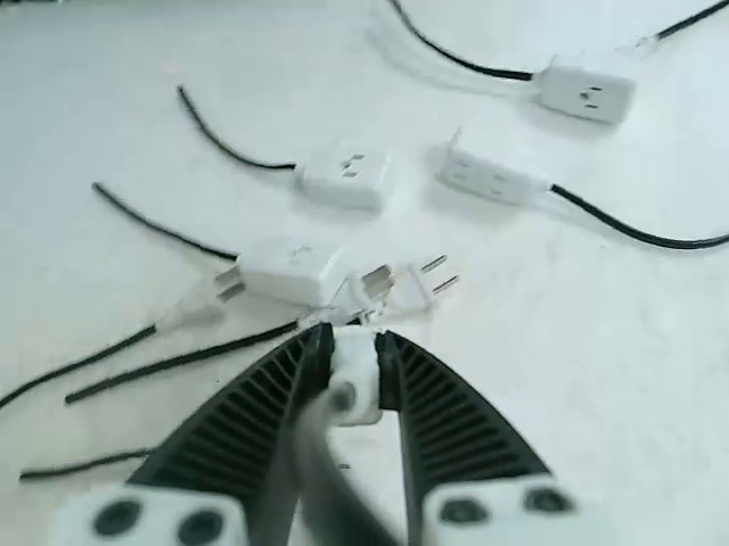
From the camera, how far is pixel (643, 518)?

19.9 cm

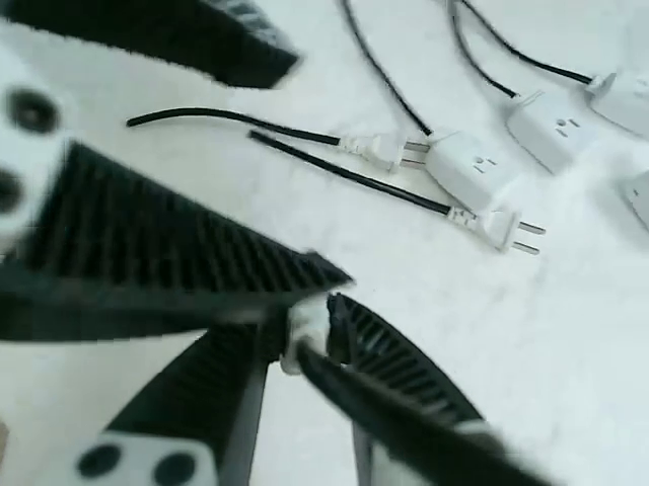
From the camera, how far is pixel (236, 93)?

28.7 cm

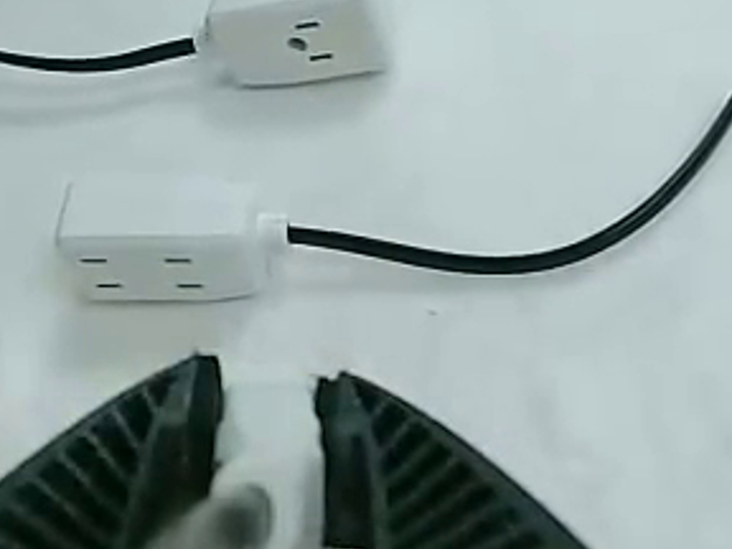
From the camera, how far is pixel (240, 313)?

28.1 cm

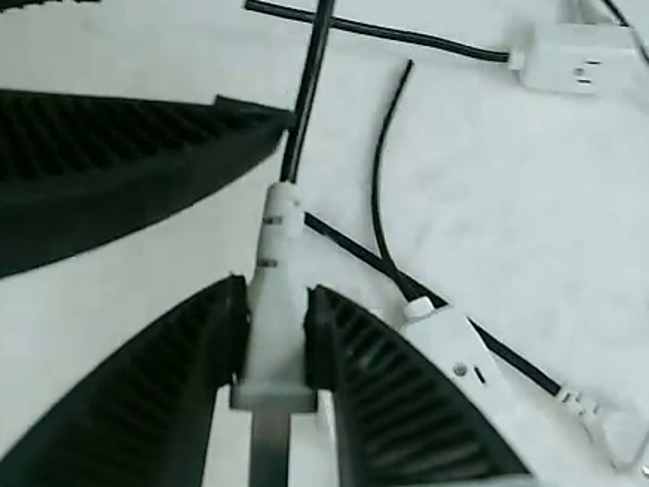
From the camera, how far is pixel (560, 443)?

27.5 cm

